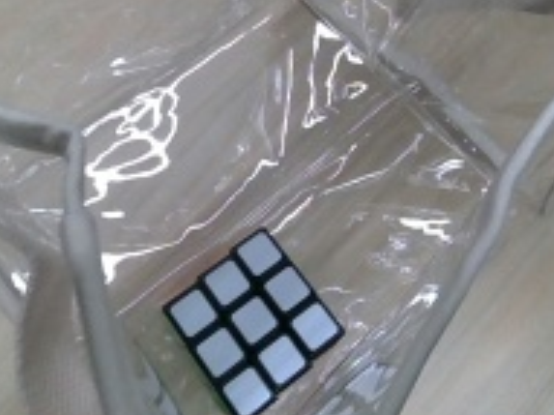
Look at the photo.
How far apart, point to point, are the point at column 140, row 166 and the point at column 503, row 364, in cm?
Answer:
20.9cm
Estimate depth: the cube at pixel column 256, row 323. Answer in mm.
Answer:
260mm
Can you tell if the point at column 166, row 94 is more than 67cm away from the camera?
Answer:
nope
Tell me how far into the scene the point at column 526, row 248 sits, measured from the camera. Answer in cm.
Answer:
34.7cm
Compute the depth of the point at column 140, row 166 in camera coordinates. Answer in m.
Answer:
0.332m
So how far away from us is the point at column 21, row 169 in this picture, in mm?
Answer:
323mm
